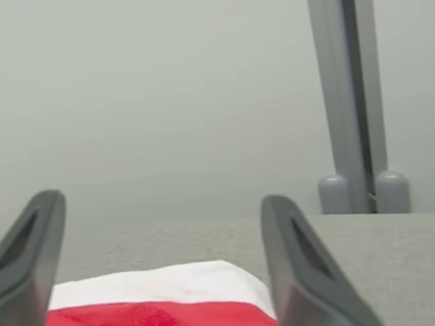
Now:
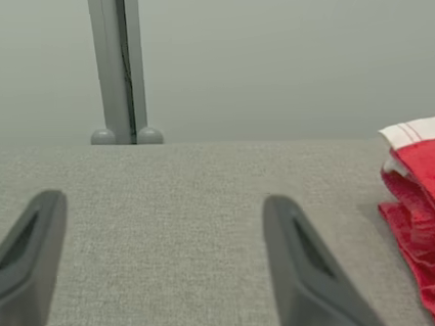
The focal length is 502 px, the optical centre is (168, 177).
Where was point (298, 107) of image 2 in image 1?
out of view
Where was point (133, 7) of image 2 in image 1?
[369, 34]
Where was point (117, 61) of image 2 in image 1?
[348, 98]
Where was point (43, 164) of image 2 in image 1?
hidden
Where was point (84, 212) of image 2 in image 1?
out of view
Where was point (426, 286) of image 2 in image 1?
out of view
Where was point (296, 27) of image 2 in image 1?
out of view
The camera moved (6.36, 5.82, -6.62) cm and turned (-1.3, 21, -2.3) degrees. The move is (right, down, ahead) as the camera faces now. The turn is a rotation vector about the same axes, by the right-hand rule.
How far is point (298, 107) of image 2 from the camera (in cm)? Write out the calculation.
In image 1: out of view, so can't triangulate
Depth ≈ 71.9 cm
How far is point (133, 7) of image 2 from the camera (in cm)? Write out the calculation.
In image 1: (369, 34)
Lens distortion: small
Corrected for the turn = (369, 34) rotated by (1.3, -21, 2.3) degrees = (181, 37)
Shift in x = 181 − 133 = 48 px
Pixels from centre = 181 − 168 = 13 px
Depth = (focal length × move right − pixels from centre × move ahead) / shift = (502 × 6.36 − 13 × (-6.62)) / 48 = (3192.72 − (-86.06)) / 48 = 3278.78 / 48 = 68.3 cm
